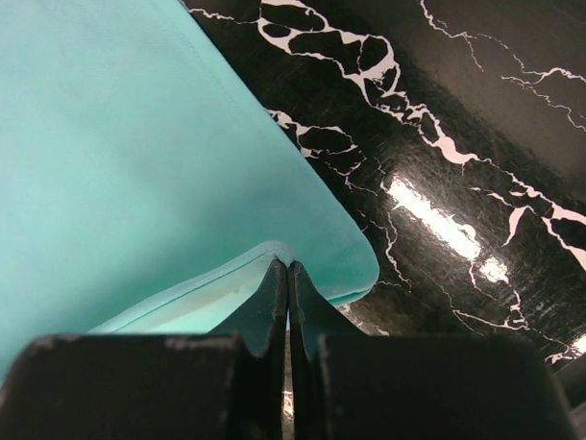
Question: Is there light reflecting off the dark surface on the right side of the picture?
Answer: Yes, there is.

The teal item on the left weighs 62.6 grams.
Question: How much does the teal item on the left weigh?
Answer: The teal item on the left weighs 62.6 grams.

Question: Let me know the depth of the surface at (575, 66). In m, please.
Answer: 0.173 meters

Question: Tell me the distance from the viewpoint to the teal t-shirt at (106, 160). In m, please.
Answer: 0.226 meters

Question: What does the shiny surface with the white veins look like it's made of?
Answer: Black marble

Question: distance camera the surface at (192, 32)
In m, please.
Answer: 0.199 meters

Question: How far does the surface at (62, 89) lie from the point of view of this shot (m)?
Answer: 0.220 meters

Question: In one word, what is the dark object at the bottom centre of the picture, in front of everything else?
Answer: Gripper

